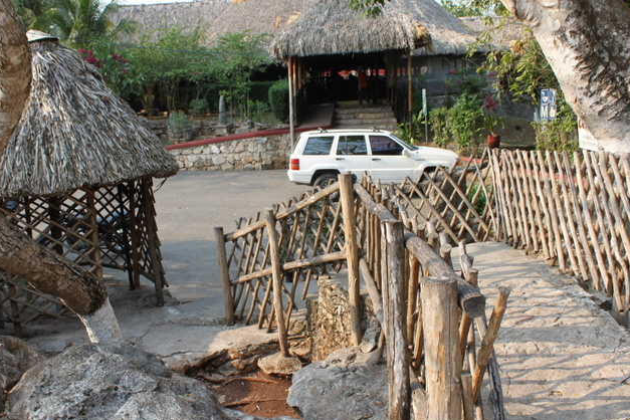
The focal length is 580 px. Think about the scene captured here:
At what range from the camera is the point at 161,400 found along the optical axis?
279 centimetres

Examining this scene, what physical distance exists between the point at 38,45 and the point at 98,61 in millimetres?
12887

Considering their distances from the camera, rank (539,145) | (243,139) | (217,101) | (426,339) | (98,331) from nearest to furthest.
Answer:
(426,339)
(98,331)
(539,145)
(243,139)
(217,101)

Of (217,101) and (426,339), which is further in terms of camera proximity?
(217,101)

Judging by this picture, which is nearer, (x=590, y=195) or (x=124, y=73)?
(x=590, y=195)

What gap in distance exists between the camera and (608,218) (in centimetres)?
477

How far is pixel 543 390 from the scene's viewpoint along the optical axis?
11.6 feet

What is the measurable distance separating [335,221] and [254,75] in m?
19.3

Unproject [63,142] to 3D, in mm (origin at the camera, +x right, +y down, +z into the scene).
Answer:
(-2626, -708, 5884)

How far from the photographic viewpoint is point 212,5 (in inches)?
1050

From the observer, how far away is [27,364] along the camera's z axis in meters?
4.37

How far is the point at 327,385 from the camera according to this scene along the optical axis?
12.8 feet

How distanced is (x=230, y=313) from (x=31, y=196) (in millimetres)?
2394

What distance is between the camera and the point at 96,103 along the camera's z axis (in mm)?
6367

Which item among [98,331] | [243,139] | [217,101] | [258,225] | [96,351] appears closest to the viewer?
[96,351]

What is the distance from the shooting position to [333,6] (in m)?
18.5

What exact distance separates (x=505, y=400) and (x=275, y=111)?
17.8 m

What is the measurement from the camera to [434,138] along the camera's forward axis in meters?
17.0

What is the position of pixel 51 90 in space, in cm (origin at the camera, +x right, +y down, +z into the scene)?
(-285, -129, 606)

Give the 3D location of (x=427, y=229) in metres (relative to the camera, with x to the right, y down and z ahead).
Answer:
(0.61, 0.10, 3.16)

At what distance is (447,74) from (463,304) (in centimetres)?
2128

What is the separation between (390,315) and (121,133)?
14.7 ft

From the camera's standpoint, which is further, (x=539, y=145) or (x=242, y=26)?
(x=242, y=26)
